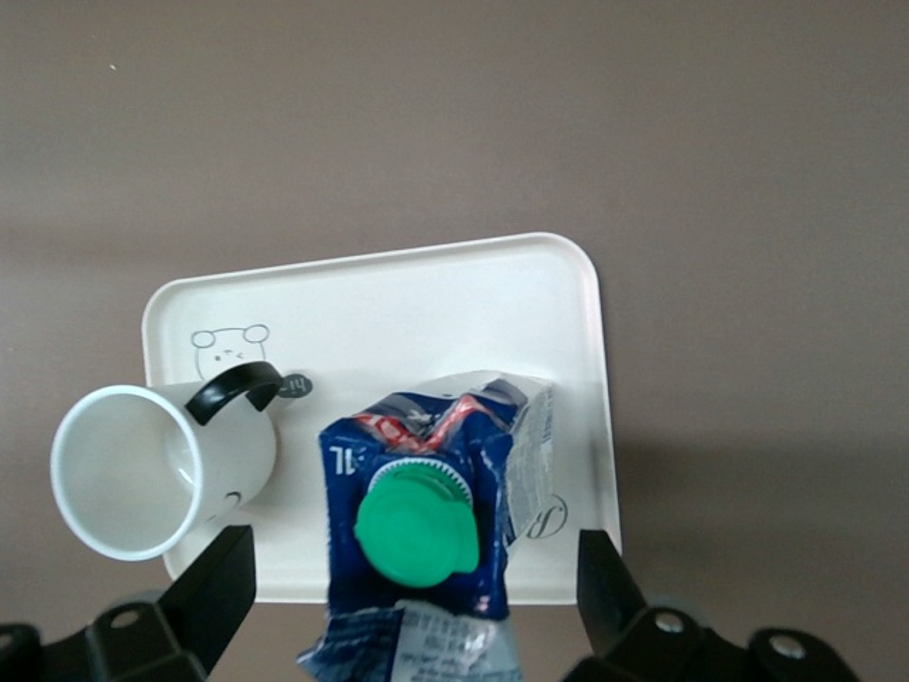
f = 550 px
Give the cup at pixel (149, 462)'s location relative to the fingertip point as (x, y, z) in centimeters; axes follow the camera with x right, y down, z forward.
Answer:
-18.8, 1.7, 18.8
